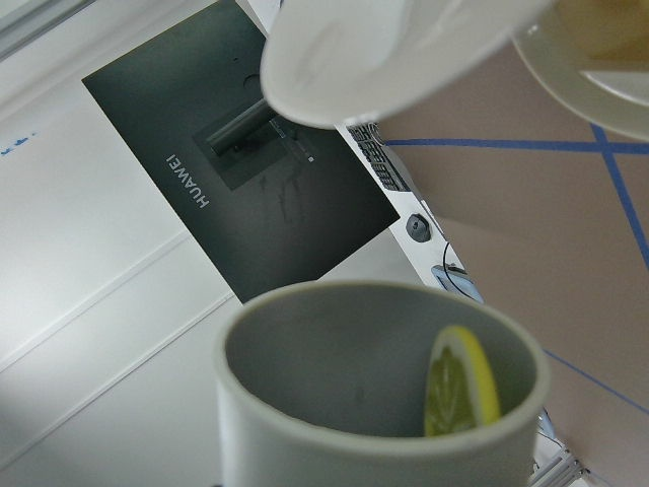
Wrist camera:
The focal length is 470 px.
Q: How far back from the lens is the yellow lemon at 461,380?
A: 125 millimeters
Q: What's the range from the camera to the surface at 619,402?
A: 641 millimeters
Q: Quick one: depth of the surface at 505,424?
A: 94 millimeters
Q: Looking at this photo, what's the depth of the surface at 194,54?
A: 846 millimeters
Q: How far back from the lens is the surface at 228,442?
A: 106 millimeters
Q: Estimate the distance from the camera to the surface at 94,214.
A: 2419 millimeters
